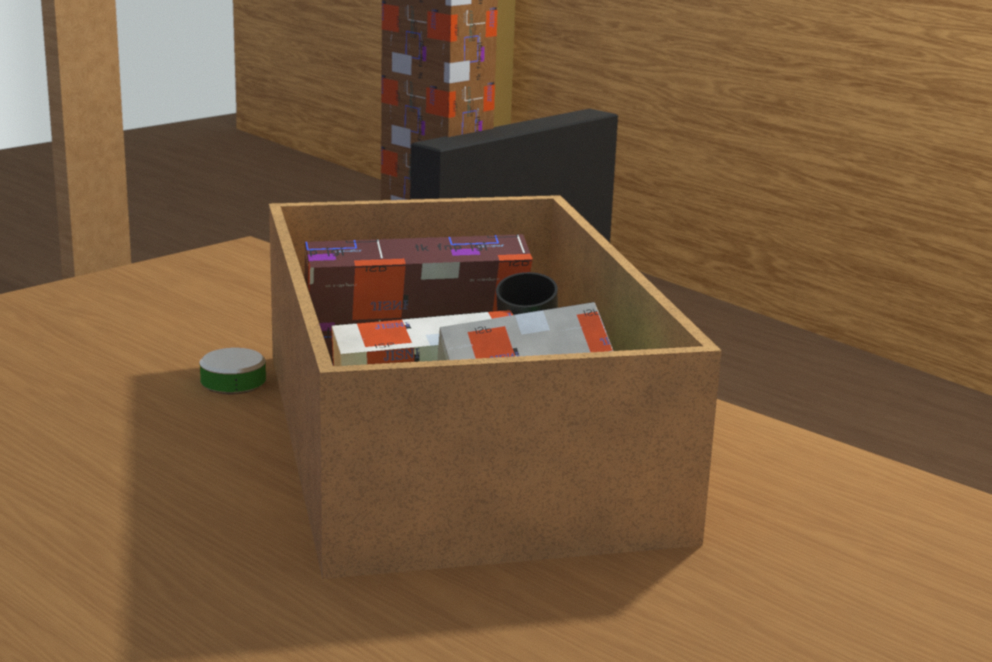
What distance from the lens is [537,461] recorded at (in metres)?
1.398

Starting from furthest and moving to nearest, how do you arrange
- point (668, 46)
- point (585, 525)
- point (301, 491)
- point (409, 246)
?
point (668, 46)
point (409, 246)
point (301, 491)
point (585, 525)

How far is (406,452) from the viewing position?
1362mm

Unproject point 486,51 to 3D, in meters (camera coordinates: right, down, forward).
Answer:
(-0.021, -0.594, 2.984)

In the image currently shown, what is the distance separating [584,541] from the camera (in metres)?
1.443

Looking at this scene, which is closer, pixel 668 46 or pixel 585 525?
pixel 585 525

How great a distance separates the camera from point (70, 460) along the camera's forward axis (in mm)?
1618

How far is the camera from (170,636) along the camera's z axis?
4.212 feet

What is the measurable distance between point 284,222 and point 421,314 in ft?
0.683

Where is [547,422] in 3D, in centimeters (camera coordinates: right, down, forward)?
(5.1, 9.0, 138.5)

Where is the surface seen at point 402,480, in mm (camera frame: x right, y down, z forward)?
(-91, 146, 1371)

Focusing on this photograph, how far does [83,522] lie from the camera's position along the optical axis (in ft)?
4.860

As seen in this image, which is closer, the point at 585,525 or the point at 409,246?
the point at 585,525

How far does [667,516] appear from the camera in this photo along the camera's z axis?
145.6cm

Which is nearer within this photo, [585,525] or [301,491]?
[585,525]

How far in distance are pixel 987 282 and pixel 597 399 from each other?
2.734 meters

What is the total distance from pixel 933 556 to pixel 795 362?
8.636 ft

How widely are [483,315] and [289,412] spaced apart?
27.5 cm

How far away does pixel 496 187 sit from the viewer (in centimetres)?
300.9

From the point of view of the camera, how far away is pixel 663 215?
15.412ft

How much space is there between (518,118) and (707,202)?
0.935m

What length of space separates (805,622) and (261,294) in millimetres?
1123

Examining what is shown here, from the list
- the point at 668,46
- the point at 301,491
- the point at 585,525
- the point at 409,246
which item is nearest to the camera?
the point at 585,525
